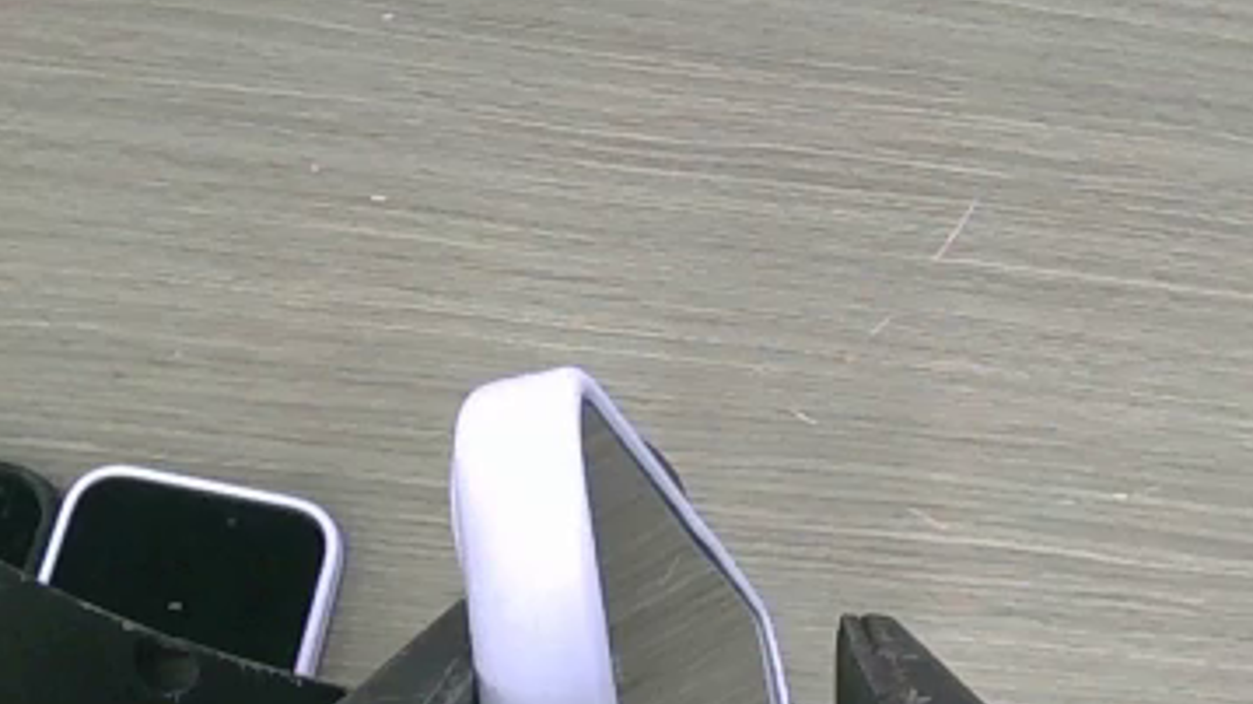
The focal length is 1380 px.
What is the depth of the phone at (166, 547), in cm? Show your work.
Actual size ≈ 7.6 cm
Edges: (58, 516), (334, 595)
Apparent size = sqrt((334 - 58)^2 + (595 - 516)^2) = 287 px
Depth = focal length * actual size / apparent size = 1380 * 7.6 / 287 = 36.5 cm
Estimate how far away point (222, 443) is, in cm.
38.4
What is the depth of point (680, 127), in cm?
42.8
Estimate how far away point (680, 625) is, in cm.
15.2
